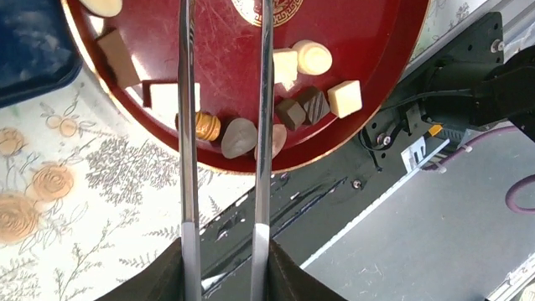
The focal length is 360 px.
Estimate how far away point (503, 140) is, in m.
0.483
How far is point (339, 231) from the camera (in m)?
0.410
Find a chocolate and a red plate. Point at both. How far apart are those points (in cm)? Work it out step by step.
Chocolate: at (312, 101), depth ≈ 31.1 cm
Red plate: at (366, 23), depth ≈ 32.2 cm
Difference in the image plane ≈ 9.0 cm
Depth difference = 32.2 - 31.1 = 1.1 cm
Straight-line distance = sqrt(difference in the image plane^2 + depth difference^2) = sqrt(9.0^2 + 1.1^2) = 9.1 cm
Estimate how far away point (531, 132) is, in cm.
28.8
